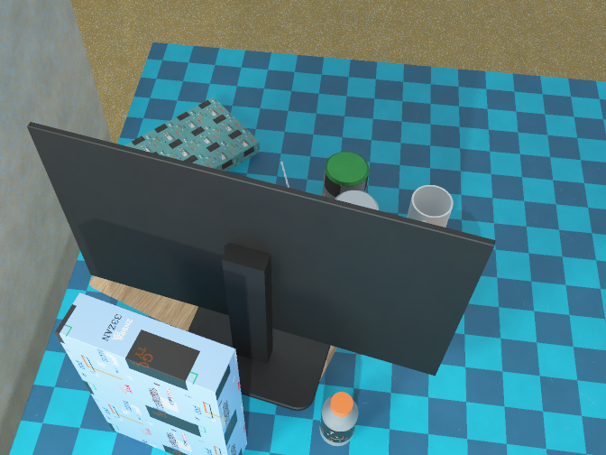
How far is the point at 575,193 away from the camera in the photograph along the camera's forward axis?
1280 millimetres

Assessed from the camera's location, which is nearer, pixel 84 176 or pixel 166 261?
pixel 84 176

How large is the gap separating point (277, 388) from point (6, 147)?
25.43 inches

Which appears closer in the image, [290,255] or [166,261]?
[290,255]

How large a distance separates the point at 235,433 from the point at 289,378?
0.173 meters

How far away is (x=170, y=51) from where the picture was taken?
4.829ft

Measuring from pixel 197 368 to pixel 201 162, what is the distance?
603 millimetres

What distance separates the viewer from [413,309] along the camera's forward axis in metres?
0.858

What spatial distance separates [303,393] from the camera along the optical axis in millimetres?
1036

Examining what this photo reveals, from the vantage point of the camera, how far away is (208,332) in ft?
3.571

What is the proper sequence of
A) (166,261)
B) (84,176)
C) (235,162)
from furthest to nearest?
(235,162)
(166,261)
(84,176)

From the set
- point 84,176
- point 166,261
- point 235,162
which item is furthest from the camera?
point 235,162

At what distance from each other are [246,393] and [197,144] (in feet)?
1.589

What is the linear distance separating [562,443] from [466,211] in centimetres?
42.0

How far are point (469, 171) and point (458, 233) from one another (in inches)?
24.00

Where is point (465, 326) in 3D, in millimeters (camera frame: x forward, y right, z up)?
(1119, 259, -157)

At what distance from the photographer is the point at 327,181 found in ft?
3.806

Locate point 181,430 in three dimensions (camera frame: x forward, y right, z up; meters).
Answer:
(0.870, -0.152, -0.254)

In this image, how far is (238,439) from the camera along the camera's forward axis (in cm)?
92.3

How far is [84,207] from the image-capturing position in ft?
2.956

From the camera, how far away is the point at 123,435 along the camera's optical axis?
3.287 ft

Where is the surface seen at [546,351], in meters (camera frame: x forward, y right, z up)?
(1.098, 0.379, -0.193)
